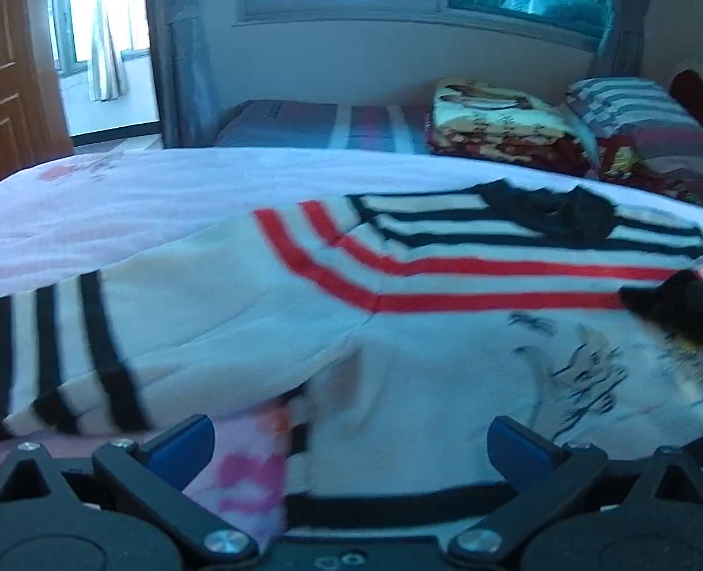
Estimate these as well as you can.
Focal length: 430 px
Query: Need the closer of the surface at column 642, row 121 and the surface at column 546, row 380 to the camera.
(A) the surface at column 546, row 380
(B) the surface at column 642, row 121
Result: (A) the surface at column 546, row 380
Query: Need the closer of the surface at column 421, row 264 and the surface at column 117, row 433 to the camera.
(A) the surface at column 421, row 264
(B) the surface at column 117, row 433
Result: (B) the surface at column 117, row 433
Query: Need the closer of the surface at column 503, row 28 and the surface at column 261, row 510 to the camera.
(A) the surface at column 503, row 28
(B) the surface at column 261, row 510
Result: (B) the surface at column 261, row 510
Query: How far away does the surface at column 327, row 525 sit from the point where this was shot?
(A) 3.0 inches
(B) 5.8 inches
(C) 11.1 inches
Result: (B) 5.8 inches
